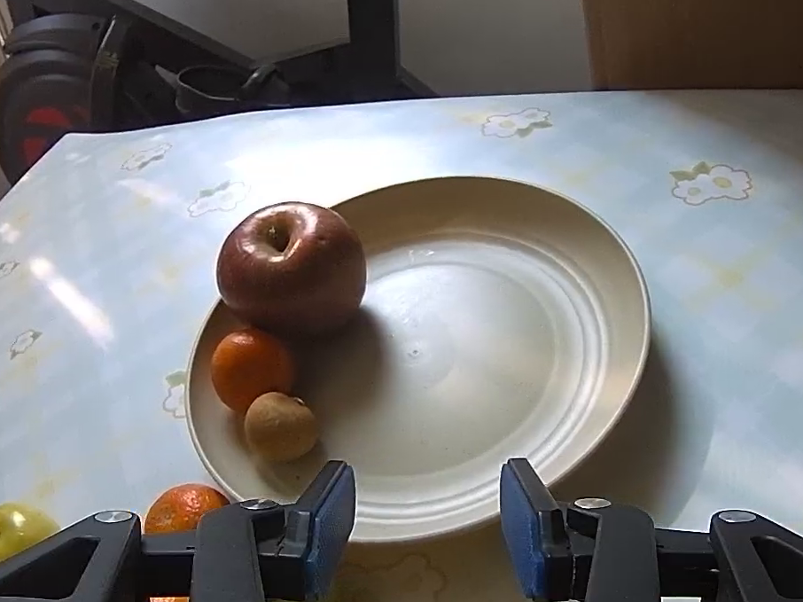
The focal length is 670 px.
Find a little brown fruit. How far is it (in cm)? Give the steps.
Pixel: (278, 426)
Edge pixels: (246, 412), (314, 446)
Size in pixels = sqrt((314 - 246)^2 + (446 - 412)^2) = 76 px
Real size: about 3.0 cm
Depth = focal length * real size / size in pixels = 670 * 3.0 / 76 = 26.4 cm
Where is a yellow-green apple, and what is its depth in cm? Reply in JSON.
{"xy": [5, 534], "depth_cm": 21.9}
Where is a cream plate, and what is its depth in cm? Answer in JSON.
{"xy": [502, 320], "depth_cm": 28.6}
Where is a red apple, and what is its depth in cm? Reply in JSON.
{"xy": [291, 267], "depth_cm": 26.6}
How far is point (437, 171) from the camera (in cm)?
38.7
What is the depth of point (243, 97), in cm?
65.9
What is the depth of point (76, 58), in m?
0.858
